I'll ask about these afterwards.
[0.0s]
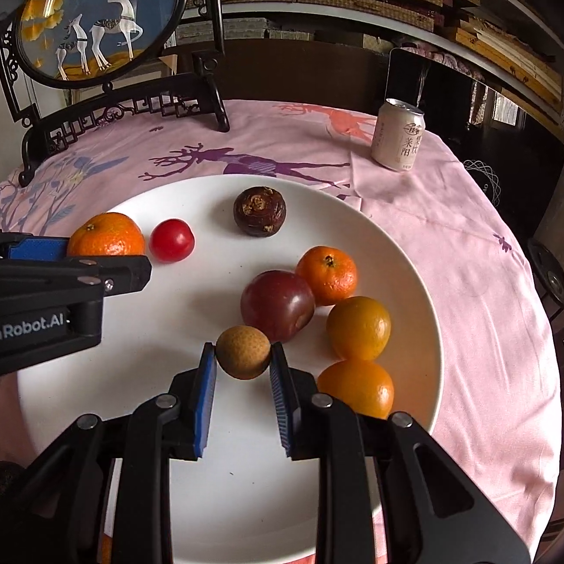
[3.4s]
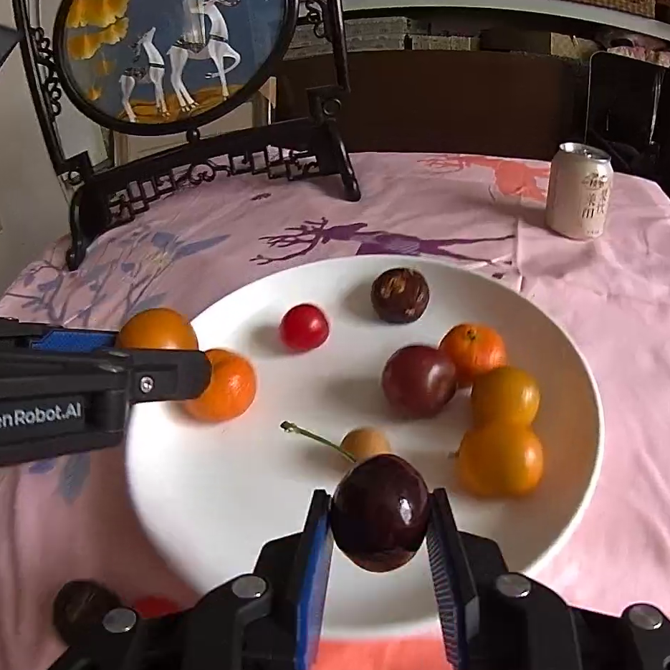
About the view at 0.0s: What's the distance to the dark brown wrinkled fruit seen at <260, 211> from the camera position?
about 19.0 centimeters

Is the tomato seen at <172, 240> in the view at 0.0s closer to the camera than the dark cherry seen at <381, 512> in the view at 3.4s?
no

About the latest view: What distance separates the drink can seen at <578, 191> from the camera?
about 35.9 centimeters

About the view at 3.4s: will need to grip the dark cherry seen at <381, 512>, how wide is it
about 2.7 centimeters

